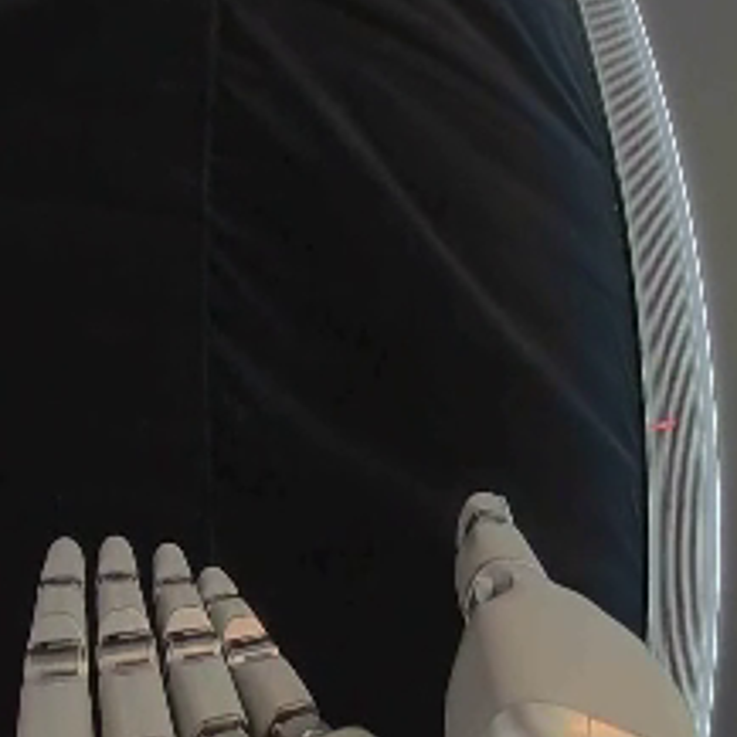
the point at column 660, row 572 vs the point at column 324, row 290 nearer camera: The point at column 324, row 290
distance from the point at column 660, row 572 to the point at column 324, row 290: 1.150 m
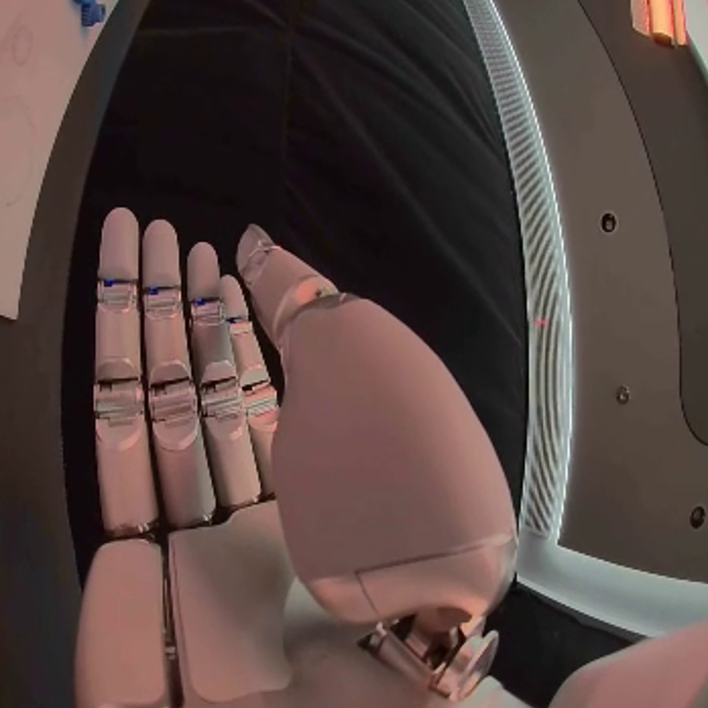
the point at column 470, row 196 vs the point at column 169, row 84 nearer camera: The point at column 169, row 84
distance from the point at column 169, row 84 to the point at column 371, row 163: 0.596 m
